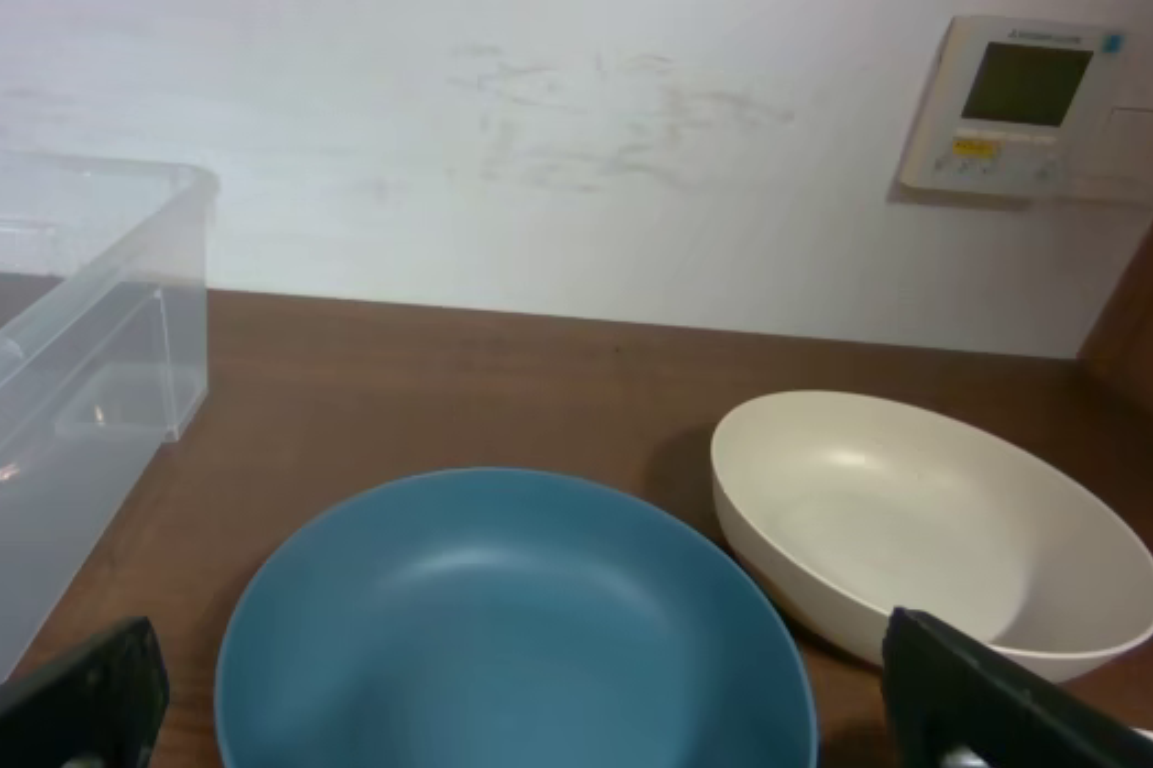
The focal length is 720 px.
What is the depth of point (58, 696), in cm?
7.5
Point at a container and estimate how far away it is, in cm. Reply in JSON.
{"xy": [7, 377], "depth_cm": 23.5}
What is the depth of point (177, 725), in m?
0.263
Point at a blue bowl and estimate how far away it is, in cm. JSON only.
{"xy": [513, 639], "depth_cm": 30.6}
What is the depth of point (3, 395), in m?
0.234
